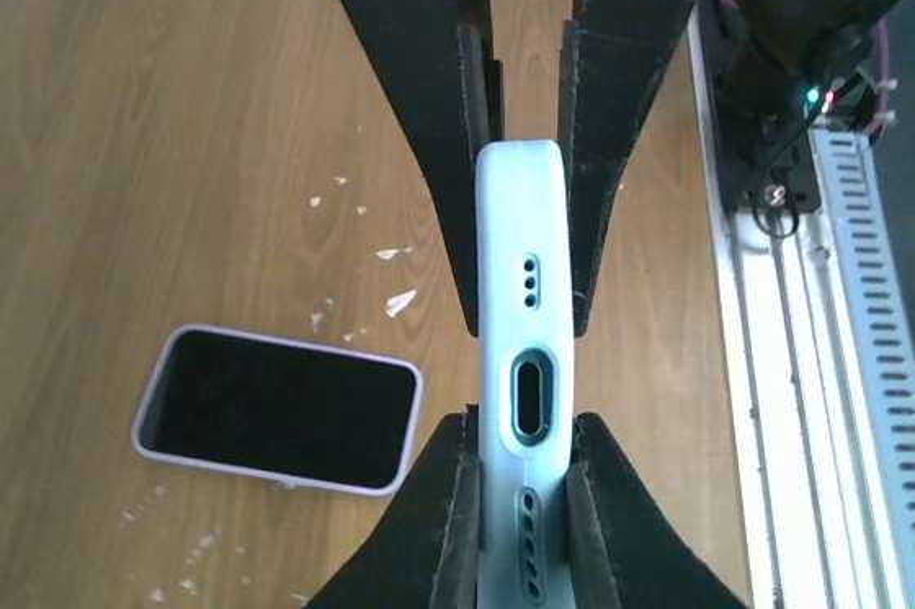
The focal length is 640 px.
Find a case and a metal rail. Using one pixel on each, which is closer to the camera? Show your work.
Case: pixel (523, 315), depth: about 8.4 cm
Metal rail: pixel (834, 364), depth: about 41.5 cm
Depths: 8.4 < 41.5
Answer: case
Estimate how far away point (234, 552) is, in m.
0.340
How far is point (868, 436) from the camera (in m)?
0.398
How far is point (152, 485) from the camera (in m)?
0.350
